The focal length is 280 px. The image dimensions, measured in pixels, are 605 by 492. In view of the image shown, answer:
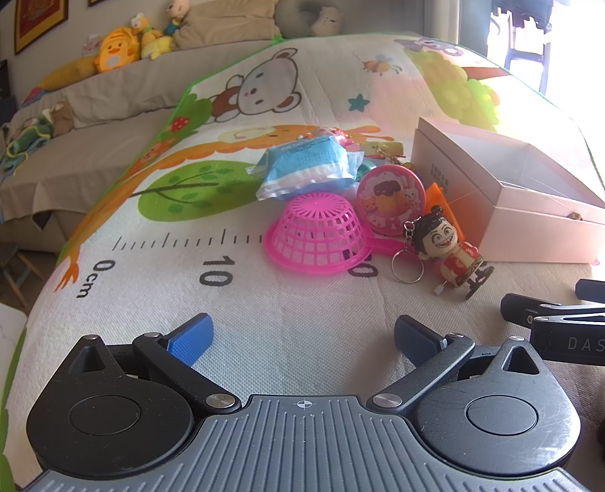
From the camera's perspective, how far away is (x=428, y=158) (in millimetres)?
290

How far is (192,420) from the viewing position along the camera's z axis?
2.04 inches

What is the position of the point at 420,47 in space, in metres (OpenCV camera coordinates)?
(0.272, -0.466, 0.488)

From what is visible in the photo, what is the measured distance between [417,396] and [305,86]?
64.6cm

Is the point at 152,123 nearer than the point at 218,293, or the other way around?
the point at 218,293

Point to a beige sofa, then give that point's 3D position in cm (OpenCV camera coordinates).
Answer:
(95, 125), at (-106.2, -63.5, 104.9)

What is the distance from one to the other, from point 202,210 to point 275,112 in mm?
431

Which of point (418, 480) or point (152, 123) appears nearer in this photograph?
point (418, 480)

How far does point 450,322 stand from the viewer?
0.156 metres

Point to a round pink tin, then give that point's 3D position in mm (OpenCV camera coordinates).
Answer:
[391, 199], at (69, -39, 210)

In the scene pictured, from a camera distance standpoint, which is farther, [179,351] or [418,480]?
[179,351]

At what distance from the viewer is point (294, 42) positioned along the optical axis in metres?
0.606

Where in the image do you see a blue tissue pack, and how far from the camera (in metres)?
[306, 167], 0.200 metres

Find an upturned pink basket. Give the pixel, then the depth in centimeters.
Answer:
(318,237), 18.5 centimeters

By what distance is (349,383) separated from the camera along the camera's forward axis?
0.129m

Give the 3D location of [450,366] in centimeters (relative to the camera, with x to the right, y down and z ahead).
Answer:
(4.5, 3.6, 7.4)

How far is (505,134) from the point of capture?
1.335ft

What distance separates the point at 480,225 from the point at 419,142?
178mm

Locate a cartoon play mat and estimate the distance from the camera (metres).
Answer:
[265,303], 0.170 metres

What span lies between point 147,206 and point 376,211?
22.4cm

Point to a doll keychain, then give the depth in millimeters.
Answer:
[450, 250], 167 millimeters

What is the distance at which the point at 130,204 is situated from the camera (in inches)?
10.48

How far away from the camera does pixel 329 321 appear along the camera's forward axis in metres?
0.160
